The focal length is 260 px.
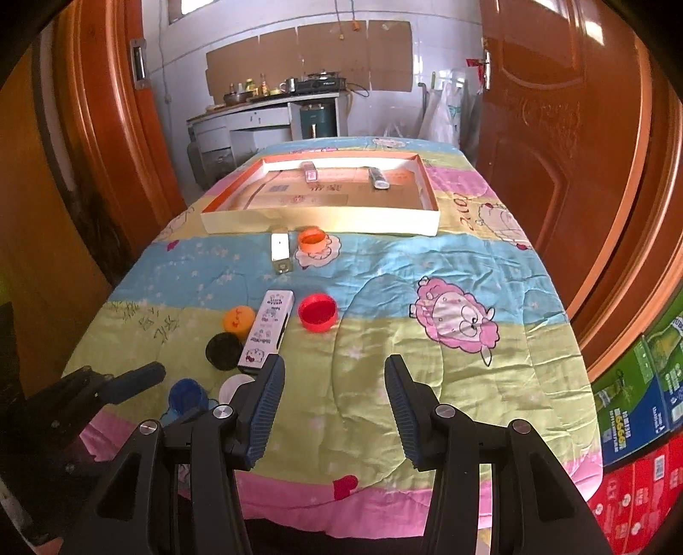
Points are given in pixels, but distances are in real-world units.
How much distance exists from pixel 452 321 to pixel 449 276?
0.055 meters

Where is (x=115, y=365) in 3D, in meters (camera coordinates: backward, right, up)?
(-0.182, -0.217, -0.072)

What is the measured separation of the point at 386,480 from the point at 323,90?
1.837 meters

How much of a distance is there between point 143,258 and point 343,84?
5.821ft

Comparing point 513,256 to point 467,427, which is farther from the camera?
point 513,256

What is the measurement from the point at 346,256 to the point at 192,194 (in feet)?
8.398

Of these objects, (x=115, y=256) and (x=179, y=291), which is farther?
(x=115, y=256)

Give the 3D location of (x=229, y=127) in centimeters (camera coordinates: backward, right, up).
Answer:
(-154.5, -79.1, 121.7)

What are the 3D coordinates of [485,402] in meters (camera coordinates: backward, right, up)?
(-0.148, 0.102, -0.075)

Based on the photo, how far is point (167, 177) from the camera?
34.9 centimetres

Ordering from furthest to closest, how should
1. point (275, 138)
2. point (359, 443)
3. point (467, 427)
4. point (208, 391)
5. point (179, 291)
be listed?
point (275, 138), point (179, 291), point (208, 391), point (359, 443), point (467, 427)

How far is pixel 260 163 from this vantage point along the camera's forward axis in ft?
1.488

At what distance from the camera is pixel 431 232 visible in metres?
0.275

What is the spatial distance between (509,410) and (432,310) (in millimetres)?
104

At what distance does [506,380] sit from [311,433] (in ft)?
0.467

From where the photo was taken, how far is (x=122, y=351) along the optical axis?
0.194 meters

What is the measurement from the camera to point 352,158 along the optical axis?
43.6 centimetres

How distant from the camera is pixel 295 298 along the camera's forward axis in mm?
230

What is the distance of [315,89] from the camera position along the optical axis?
130.5cm

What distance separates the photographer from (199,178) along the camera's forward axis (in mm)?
2066

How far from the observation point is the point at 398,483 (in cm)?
12.1

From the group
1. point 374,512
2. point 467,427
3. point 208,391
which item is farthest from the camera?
point 208,391
